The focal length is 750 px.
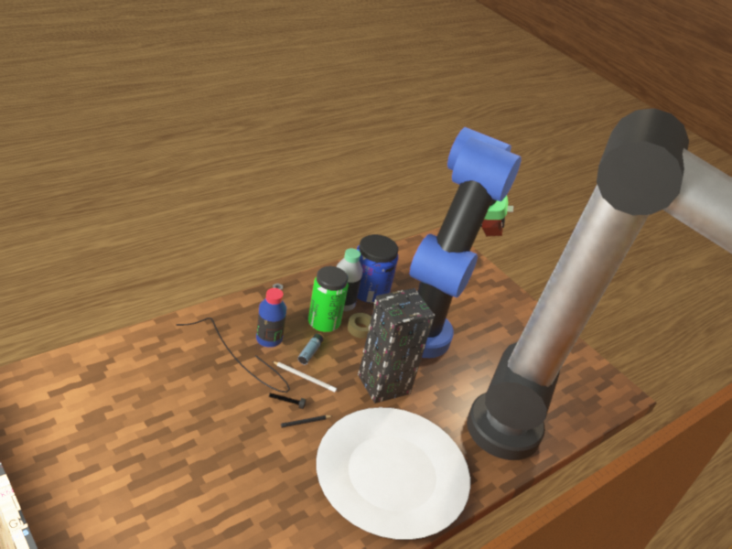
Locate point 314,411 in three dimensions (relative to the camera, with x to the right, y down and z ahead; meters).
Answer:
(-0.091, 0.242, 1.323)

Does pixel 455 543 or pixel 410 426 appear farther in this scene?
pixel 455 543

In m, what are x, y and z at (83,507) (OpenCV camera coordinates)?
(-0.418, 0.345, 1.109)

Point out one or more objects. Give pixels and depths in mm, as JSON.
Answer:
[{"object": "battery", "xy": [310, 349], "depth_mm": 1411}, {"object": "jar", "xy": [376, 266], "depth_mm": 1505}, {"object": "block", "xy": [492, 228], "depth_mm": 1678}]

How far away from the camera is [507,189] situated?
1374 mm

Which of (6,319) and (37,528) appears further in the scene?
(6,319)

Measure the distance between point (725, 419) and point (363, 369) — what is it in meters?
0.625

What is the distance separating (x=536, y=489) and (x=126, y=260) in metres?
1.677

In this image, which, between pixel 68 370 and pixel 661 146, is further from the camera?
pixel 68 370

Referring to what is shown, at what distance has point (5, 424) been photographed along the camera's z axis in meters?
1.197

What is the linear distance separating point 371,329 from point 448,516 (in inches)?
13.29

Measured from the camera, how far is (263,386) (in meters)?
1.347

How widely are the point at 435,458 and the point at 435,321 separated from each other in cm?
27.8

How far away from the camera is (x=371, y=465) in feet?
4.101

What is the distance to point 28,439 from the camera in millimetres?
1182

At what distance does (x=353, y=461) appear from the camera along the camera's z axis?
1.250 metres

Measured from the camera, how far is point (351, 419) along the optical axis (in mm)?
1306

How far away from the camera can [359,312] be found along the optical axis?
1545 mm
